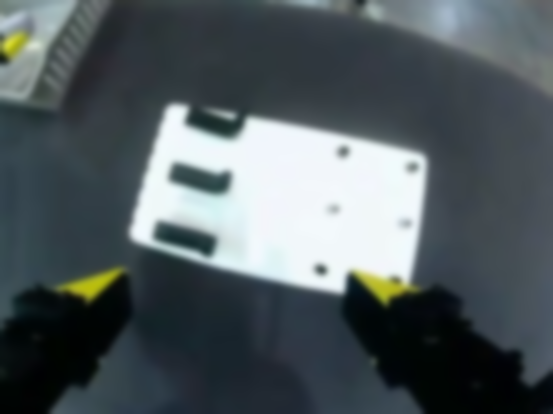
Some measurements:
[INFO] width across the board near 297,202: 158 mm.
